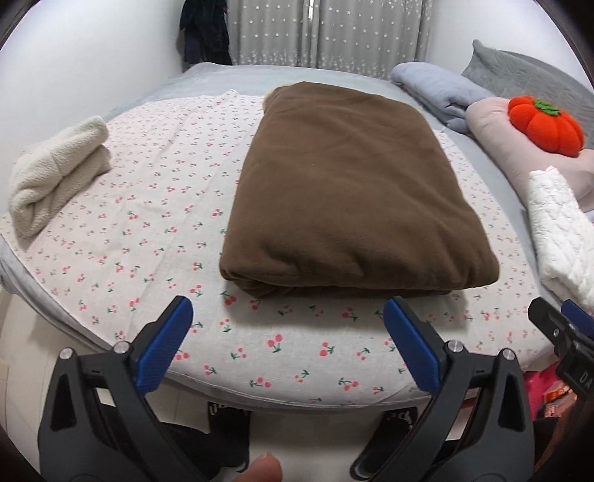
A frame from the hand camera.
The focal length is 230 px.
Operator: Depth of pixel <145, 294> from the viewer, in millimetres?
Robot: 185 millimetres
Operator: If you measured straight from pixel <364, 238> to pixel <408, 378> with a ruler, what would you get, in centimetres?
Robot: 12.2 centimetres
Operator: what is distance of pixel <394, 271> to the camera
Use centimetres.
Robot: 14.9 centimetres
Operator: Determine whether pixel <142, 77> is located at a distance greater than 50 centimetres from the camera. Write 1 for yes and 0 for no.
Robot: 1
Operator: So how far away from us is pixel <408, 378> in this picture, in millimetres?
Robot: 138 millimetres
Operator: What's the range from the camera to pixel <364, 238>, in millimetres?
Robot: 152 millimetres
